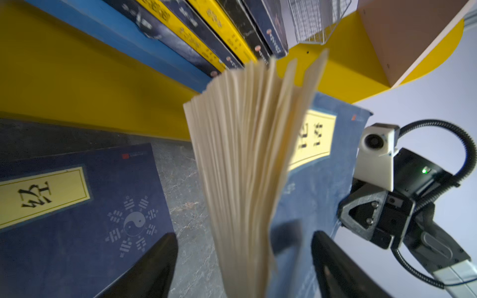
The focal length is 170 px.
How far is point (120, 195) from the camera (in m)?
0.184
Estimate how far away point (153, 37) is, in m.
0.125
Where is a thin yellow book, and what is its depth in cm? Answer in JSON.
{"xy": [209, 9], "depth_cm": 11.7}
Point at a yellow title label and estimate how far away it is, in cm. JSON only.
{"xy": [315, 137], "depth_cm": 11.0}
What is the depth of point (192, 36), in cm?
13.7
